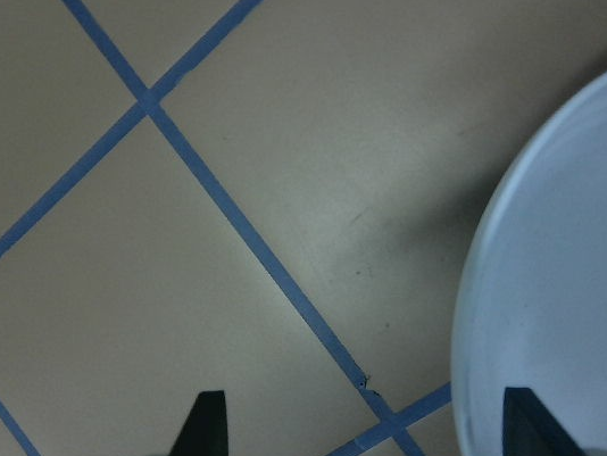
Query: camera to the point at x=272, y=80 distance pls
Reply in plain English.
Result: Roughly 28.4 cm.
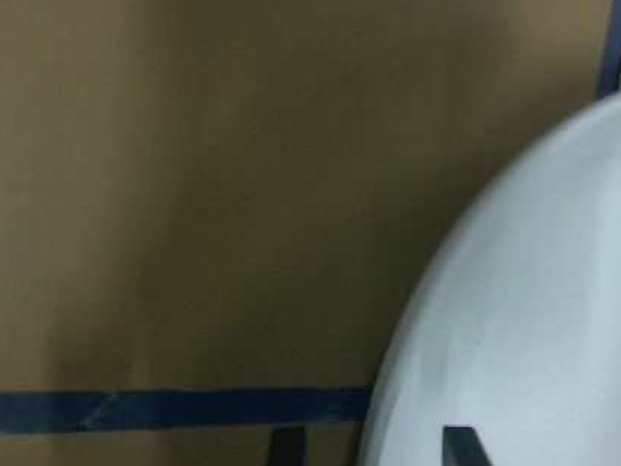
Query: camera to the point at x=546, y=213 distance pls
Reply in plain English.
Result: Roughly 20.3 cm.
